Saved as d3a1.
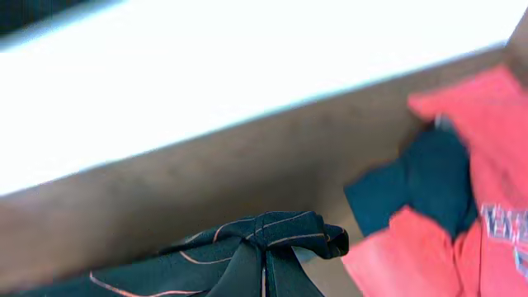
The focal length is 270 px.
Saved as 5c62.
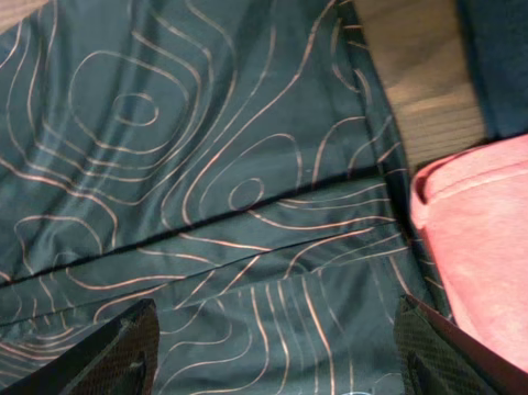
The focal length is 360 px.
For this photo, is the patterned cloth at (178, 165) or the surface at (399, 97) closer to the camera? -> the surface at (399, 97)
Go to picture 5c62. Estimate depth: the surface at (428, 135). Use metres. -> 0.194 m
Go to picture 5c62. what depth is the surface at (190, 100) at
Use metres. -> 0.222 m
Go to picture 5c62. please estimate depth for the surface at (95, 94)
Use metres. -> 0.235 m
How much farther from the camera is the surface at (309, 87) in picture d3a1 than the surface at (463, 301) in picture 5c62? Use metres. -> 0.455 m
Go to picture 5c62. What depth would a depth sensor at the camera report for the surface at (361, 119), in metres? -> 0.201 m
